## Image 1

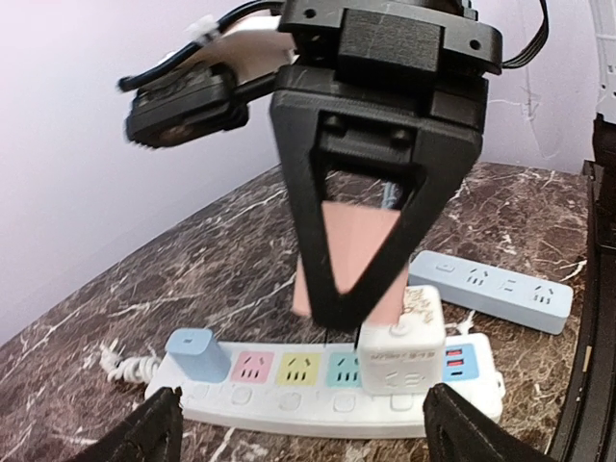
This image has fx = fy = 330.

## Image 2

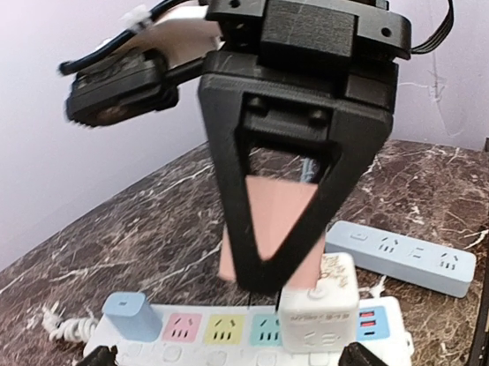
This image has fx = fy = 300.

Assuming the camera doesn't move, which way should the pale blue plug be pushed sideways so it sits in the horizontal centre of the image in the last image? Right
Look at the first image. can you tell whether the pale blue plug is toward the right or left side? Left
